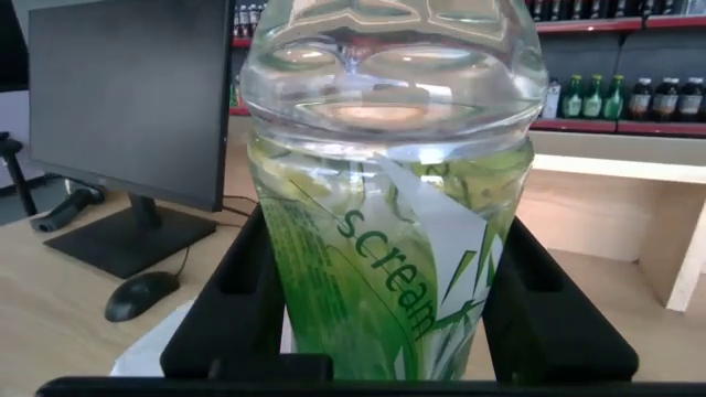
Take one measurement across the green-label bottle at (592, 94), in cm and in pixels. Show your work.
True size ≈ 19.1 cm
Edge pixels: (592, 81), (592, 118)
Size in the image = 118 - 81 = 37 px
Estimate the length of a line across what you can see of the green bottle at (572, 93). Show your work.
True size ≈ 20.3 cm
Edge pixels: (572, 77), (572, 117)
Size in the image = 117 - 77 = 40 px
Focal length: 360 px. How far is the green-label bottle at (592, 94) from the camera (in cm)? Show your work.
Distance from the camera = focal length · true size / size in the image = 360 · 19.1 / 37 = 185.8 cm
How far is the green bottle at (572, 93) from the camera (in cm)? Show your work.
Distance from the camera = focal length · true size / size in the image = 360 · 20.3 / 40 = 182.7 cm
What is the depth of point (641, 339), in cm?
39.4
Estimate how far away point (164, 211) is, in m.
0.69
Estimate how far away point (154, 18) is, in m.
0.43
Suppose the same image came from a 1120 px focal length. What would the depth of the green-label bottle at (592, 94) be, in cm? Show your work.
Distance from the camera = focal length · true size / size in the image = 1120 · 19.1 / 37 = 578.2 cm
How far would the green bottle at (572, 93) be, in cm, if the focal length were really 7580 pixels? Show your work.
Distance from the camera = focal length · true size / size in the image = 7580 · 20.3 / 40 = 3846.8 cm
